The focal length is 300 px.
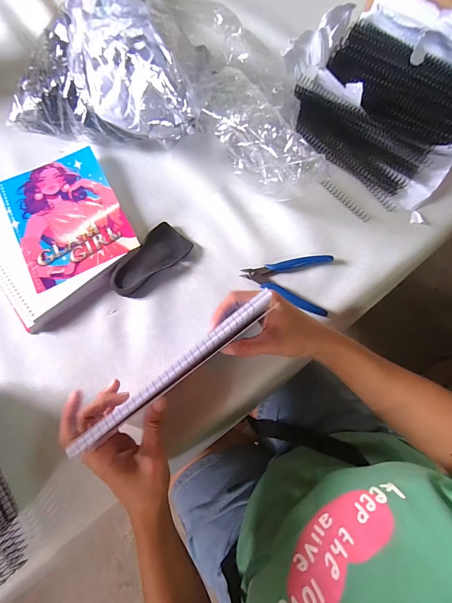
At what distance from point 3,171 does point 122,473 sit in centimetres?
50.2

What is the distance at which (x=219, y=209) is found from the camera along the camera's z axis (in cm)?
45.4

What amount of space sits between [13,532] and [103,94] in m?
0.504

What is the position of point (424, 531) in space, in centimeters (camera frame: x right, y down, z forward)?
(12.7, 14.8, 19.4)

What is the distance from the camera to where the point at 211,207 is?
0.455m

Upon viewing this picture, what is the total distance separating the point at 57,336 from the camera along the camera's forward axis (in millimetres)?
400

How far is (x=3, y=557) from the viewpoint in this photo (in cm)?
28.8

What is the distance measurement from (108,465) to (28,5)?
2.759 feet

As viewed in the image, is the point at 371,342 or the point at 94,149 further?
the point at 371,342

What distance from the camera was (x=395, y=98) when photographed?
46.2 centimetres

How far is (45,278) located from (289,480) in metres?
0.411

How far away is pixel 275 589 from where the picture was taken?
0.234 m

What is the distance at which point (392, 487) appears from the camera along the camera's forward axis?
23.3cm

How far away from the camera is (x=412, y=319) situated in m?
1.142

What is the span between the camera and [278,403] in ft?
1.704

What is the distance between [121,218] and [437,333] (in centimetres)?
118.0

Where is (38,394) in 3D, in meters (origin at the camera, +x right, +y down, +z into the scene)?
(-0.232, 0.114, 0.373)

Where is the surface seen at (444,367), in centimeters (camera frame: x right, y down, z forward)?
(66.5, 20.2, 92.1)

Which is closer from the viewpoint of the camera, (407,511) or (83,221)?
(407,511)

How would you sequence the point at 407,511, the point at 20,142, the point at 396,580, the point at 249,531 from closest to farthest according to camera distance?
the point at 396,580 → the point at 407,511 → the point at 249,531 → the point at 20,142

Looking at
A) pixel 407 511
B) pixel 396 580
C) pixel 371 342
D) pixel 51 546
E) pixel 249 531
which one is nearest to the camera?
pixel 396 580

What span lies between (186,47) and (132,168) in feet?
0.579
